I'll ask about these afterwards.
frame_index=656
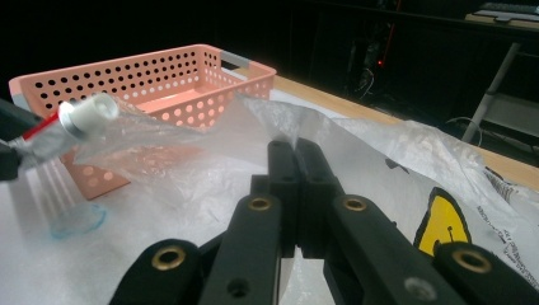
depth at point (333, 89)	187.8 cm
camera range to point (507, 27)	79.4 cm
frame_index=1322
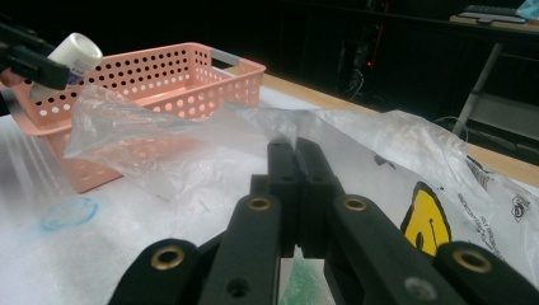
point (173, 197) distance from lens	29.4 cm
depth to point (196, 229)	26.1 cm
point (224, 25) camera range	125.0 cm
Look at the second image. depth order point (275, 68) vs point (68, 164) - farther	Point (275, 68)
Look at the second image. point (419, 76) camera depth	167.7 cm
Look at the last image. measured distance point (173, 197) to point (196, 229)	5.3 cm
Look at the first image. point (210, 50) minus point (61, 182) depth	18.2 cm
